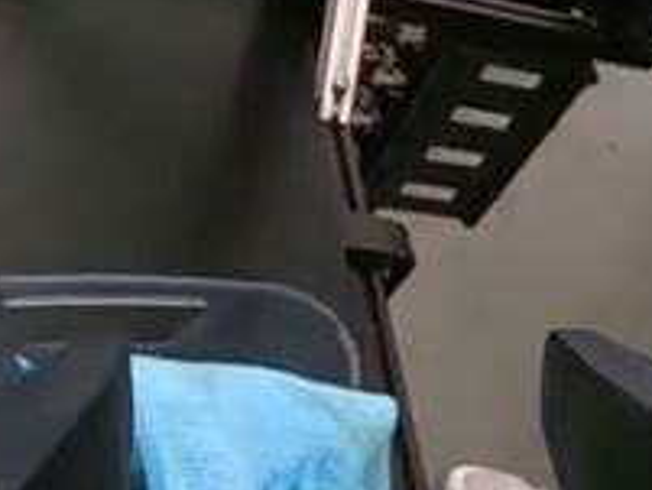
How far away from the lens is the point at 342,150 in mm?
611

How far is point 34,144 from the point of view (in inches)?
20.74

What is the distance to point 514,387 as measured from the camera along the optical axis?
5.578ft

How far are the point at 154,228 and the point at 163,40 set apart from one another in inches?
5.67

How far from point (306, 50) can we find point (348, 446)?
35.8 centimetres

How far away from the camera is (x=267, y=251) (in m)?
0.542

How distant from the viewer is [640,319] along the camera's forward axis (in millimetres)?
1903

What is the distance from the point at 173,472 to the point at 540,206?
1.760 m

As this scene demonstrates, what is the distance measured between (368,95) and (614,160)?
4.918ft

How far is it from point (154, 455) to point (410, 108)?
1.693ft

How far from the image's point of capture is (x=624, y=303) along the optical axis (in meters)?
1.914

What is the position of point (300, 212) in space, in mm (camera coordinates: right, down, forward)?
(-15, -18, 567)

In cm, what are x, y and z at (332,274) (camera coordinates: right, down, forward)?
(0.2, 1.5, 54.9)

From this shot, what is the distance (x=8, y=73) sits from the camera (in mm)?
550

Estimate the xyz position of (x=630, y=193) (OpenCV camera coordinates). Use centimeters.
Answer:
(59.4, -10.4, 212.0)

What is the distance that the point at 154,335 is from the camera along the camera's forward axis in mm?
383

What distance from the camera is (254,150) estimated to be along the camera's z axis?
0.585 metres
